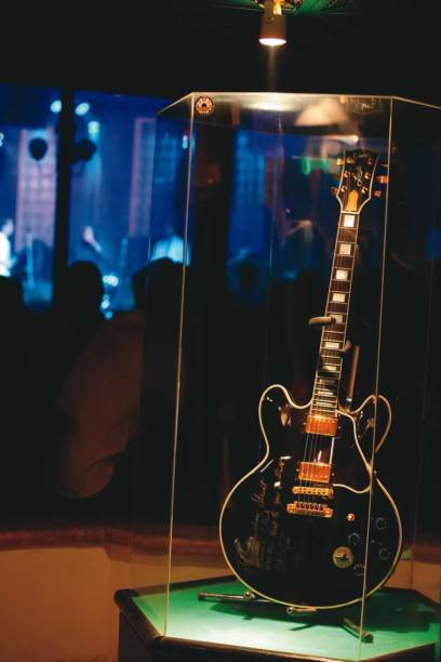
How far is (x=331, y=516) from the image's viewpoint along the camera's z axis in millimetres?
2287

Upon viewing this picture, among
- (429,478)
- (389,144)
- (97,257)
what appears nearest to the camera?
(389,144)

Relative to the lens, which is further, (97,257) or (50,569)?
(97,257)

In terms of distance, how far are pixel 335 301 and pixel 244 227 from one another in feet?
1.75

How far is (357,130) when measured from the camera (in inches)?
95.5

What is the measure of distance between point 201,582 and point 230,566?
314mm

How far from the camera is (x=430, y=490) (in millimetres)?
2715

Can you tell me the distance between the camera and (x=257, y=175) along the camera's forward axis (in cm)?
280

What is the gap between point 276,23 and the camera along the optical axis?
103 inches

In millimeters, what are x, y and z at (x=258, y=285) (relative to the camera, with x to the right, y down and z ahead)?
(117, -140, 2828)

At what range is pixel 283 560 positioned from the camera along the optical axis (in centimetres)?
233

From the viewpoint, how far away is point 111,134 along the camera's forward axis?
20.0 ft

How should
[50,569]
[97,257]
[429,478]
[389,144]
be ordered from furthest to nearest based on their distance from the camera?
[97,257] → [50,569] → [429,478] → [389,144]

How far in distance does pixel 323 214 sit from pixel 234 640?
119 centimetres

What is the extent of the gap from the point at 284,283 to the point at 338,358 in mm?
492

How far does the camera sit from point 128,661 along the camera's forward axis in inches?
100

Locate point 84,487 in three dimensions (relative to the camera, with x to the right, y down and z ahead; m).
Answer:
(-0.49, 0.57, 3.39)

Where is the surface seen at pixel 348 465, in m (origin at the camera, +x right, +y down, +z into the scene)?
(0.31, 0.33, 2.28)

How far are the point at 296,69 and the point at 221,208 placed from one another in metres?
1.44

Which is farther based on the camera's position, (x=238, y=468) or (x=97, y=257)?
(x=97, y=257)

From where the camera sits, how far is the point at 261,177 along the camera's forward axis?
2.80 metres

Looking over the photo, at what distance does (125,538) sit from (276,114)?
1.56 m

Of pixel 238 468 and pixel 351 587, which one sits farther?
pixel 238 468
